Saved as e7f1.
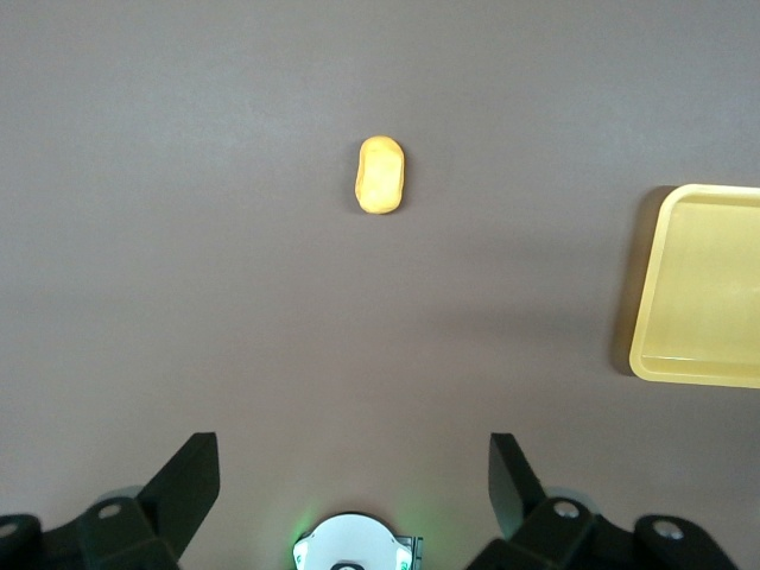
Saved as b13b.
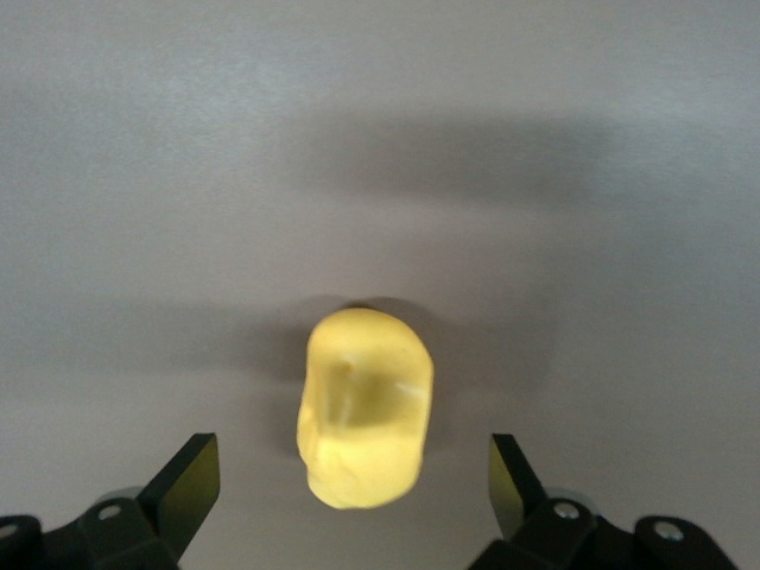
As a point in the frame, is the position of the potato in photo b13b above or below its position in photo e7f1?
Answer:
below
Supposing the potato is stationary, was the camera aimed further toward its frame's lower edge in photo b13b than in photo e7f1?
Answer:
no
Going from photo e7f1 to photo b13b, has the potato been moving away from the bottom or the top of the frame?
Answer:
the top
